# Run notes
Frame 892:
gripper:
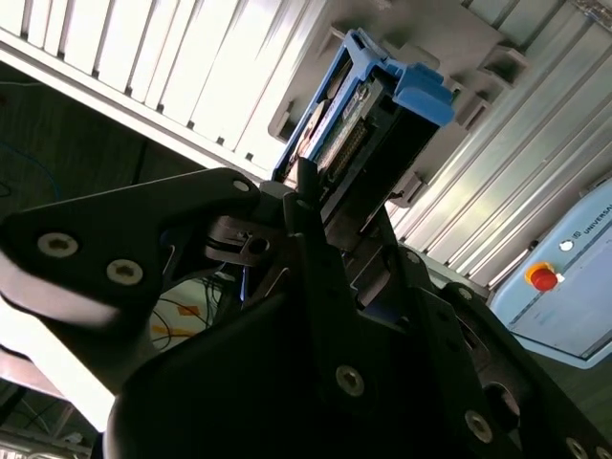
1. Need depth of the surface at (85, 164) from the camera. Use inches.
The surface at (85, 164) sits about 55.2 in away.
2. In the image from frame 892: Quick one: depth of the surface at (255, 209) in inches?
Roughly 4.4 in from the viewpoint.
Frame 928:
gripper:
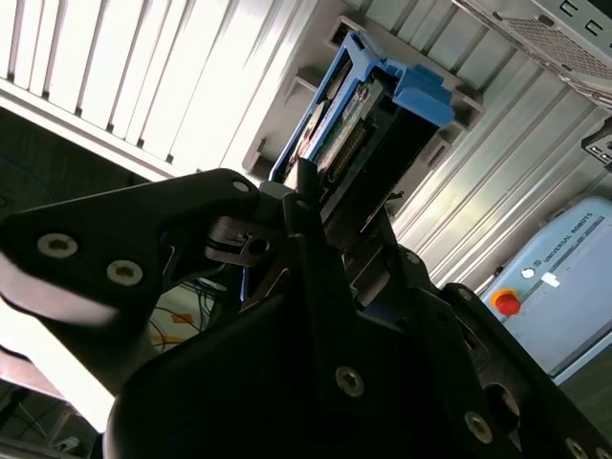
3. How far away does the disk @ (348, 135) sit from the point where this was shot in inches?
The depth is 5.3 in.
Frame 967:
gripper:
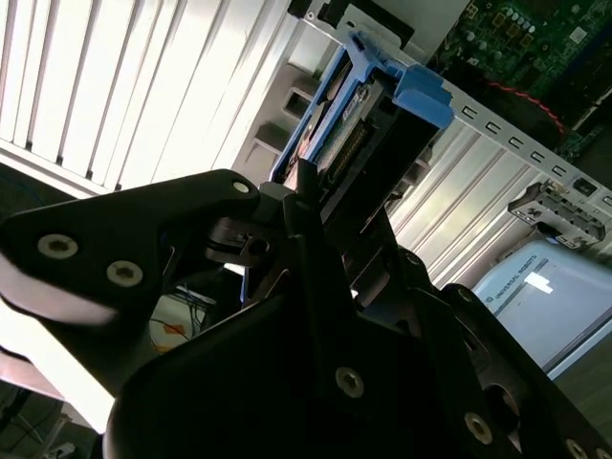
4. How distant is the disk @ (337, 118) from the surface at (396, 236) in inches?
It comes to 15.0 in.
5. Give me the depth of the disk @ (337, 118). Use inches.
Looks like 6.3 in.
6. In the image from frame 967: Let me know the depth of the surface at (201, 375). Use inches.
The camera is 2.4 in from the surface at (201, 375).
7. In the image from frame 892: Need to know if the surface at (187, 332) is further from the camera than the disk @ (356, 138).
Yes
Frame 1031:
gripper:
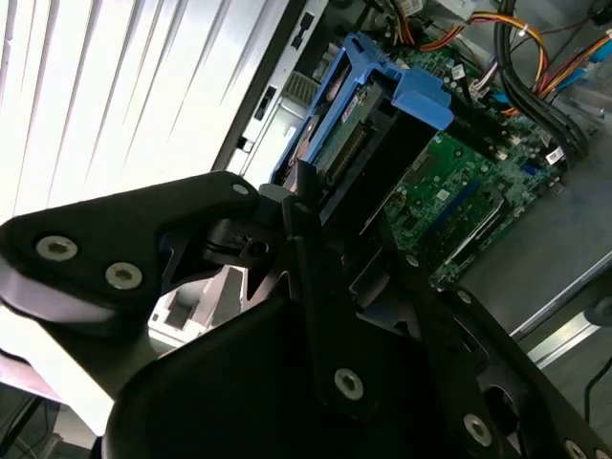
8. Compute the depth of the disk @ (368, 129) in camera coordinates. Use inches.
It's 5.0 in away.
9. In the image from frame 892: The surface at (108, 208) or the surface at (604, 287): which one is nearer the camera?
I'd say the surface at (108, 208).
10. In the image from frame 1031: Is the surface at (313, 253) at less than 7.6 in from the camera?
Yes
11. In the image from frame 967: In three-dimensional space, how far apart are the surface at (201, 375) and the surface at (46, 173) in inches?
The distance is about 22.0 in.
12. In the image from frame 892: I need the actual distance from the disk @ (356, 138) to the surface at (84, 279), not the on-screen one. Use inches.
My estimate is 3.8 in.
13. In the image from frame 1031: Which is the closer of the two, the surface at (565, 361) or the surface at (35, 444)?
The surface at (565, 361) is closer to the camera.
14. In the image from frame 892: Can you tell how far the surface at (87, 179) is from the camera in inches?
The surface at (87, 179) sits about 56.5 in away.
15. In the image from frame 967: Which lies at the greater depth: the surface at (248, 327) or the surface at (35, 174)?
It's the surface at (35, 174).
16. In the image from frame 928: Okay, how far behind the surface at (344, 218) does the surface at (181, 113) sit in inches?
I'd say 12.3 in.
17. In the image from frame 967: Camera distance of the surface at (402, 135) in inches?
Looks like 4.9 in.
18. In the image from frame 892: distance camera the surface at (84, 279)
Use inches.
Looks like 2.6 in.
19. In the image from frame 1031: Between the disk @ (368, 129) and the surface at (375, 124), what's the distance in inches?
Close to 0.1 in.
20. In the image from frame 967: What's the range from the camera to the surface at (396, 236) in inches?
20.5 in or so.
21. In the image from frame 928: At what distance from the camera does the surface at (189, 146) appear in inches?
It's roughly 18.6 in from the lens.
